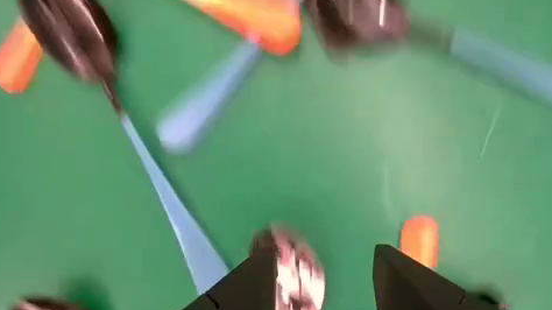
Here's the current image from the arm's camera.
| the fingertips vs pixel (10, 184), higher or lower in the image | lower |
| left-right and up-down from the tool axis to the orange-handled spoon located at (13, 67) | left 16.9 centimetres, up 5.1 centimetres |
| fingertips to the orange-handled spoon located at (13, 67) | 22.2 centimetres |
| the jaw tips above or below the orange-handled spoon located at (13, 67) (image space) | below |
